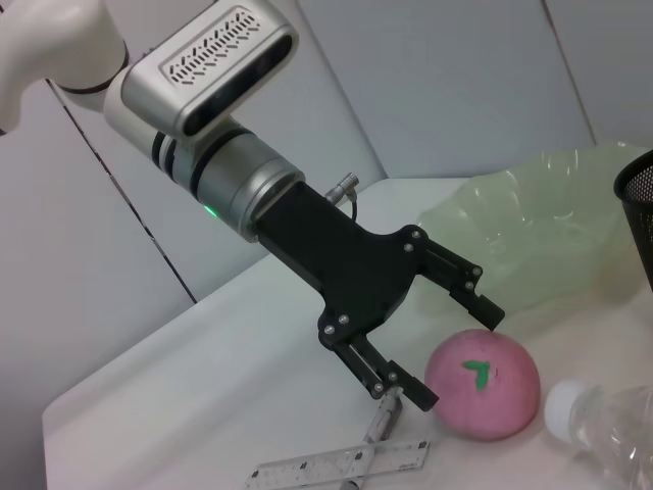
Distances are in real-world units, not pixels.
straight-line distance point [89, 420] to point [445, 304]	0.43 metres
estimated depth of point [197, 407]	0.60 metres
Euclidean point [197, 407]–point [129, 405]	0.13 metres
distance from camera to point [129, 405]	0.68 metres
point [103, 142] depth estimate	0.83 metres
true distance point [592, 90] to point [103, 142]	0.60 metres
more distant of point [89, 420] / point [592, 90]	point [89, 420]
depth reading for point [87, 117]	0.82 metres
